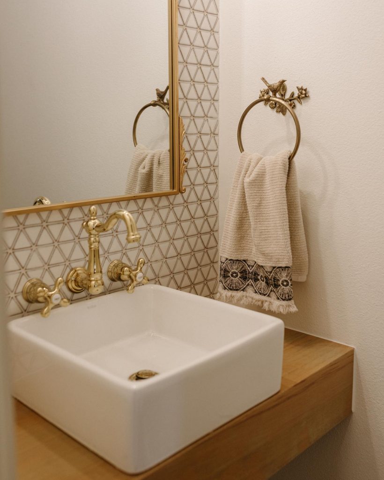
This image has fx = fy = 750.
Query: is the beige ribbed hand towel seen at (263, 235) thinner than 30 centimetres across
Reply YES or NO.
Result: YES
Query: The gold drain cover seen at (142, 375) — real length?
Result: 6 centimetres
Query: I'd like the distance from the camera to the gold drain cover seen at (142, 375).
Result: 155 centimetres
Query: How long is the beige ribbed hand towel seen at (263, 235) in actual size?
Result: 35 centimetres
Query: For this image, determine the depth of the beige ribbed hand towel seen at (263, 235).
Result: 174 centimetres
